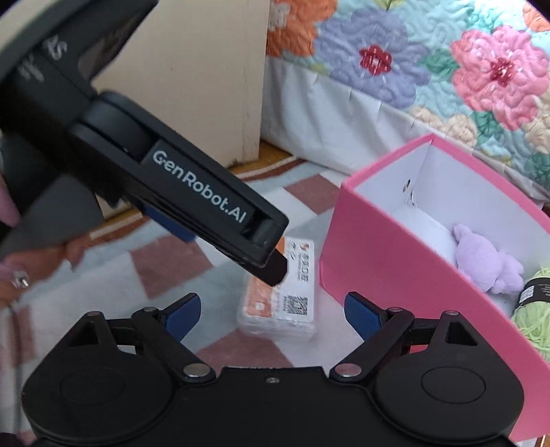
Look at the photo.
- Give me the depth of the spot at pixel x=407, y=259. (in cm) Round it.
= 14
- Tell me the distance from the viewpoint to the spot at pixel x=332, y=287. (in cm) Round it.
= 20
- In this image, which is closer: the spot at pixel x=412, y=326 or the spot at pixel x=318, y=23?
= spot at pixel x=412, y=326
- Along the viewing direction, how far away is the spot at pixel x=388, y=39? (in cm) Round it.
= 25
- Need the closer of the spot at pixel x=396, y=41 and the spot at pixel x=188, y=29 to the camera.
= spot at pixel x=188, y=29
